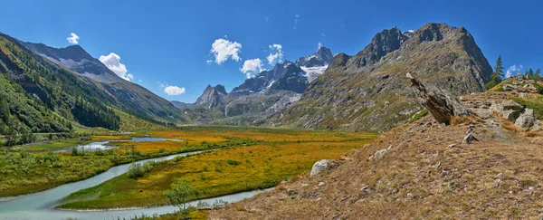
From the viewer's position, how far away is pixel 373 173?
1233 inches

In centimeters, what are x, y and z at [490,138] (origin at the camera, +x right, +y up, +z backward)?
(2293, -293, -2959)

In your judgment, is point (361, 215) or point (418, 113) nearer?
point (361, 215)

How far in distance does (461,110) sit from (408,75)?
32.1ft

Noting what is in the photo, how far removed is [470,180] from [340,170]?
794 inches

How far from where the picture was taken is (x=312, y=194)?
37312 millimetres

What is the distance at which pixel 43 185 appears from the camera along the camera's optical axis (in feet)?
220

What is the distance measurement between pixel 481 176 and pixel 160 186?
64.8m

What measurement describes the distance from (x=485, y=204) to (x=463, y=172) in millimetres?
4857

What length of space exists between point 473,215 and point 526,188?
4195 mm

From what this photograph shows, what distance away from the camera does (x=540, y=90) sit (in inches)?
2314

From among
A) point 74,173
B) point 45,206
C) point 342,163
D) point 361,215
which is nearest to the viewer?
point 361,215

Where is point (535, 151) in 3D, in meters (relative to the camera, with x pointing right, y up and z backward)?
(22.28, -3.52, -23.92)

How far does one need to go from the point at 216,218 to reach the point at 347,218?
19.9m

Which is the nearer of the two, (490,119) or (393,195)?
(393,195)

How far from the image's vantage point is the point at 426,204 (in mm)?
21078

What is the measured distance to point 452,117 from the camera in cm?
3678

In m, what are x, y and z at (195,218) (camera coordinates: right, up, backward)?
(-11.17, -15.86, -41.38)

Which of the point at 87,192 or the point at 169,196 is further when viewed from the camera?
the point at 87,192

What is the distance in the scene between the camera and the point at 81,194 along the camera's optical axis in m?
61.3

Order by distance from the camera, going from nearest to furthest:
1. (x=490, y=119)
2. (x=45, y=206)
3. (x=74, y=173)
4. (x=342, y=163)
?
(x=490, y=119) < (x=342, y=163) < (x=45, y=206) < (x=74, y=173)

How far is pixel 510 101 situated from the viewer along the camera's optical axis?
1475 inches

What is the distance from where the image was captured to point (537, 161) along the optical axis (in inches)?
840
